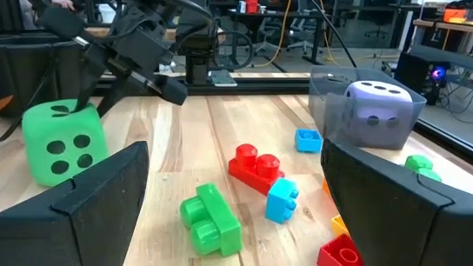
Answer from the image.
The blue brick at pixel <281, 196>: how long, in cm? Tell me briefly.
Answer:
It measures roughly 4.4 centimetres.
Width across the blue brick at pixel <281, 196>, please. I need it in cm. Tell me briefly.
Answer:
It measures about 3.0 centimetres.
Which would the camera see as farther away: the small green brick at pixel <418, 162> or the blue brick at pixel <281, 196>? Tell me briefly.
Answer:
The small green brick sits farther back.
